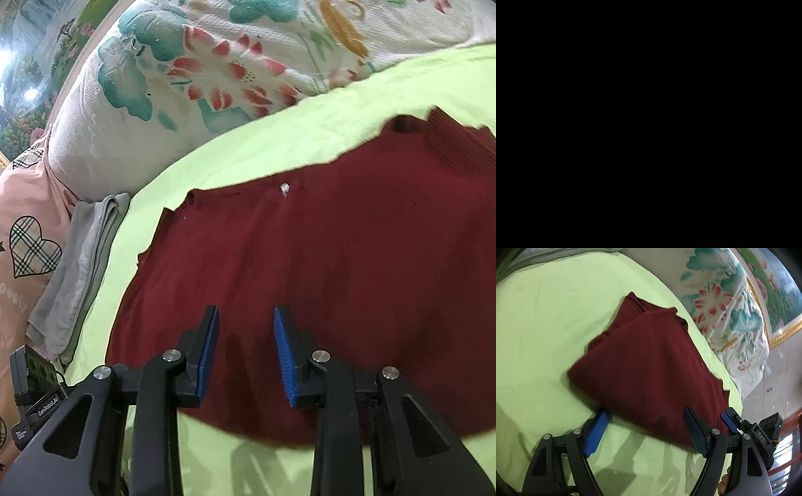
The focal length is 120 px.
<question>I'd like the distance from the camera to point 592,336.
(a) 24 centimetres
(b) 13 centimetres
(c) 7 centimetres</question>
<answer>b</answer>
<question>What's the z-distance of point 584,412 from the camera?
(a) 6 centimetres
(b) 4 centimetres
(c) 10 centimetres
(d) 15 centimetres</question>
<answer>c</answer>
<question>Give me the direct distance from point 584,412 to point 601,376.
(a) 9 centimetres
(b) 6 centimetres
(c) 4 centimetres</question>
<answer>c</answer>
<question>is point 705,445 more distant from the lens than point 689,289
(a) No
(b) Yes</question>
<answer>a</answer>
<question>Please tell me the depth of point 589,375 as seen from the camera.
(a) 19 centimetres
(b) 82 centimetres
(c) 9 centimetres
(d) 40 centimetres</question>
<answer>c</answer>
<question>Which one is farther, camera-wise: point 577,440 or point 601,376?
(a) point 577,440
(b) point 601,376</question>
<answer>b</answer>
